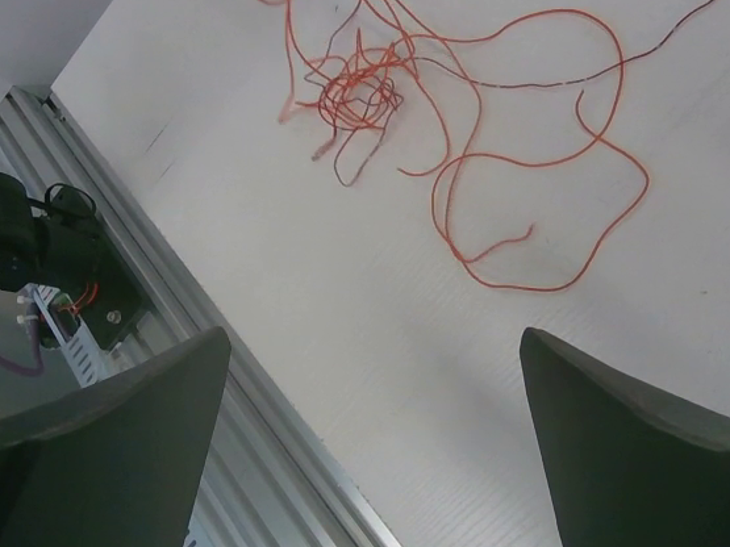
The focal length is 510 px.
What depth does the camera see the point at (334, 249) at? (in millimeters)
429 mm

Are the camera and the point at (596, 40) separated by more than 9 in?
yes

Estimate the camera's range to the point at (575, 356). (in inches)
4.6 in

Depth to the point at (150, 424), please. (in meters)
0.100 m

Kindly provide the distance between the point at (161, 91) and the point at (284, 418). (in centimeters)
37.3 cm

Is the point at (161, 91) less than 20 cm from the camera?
no

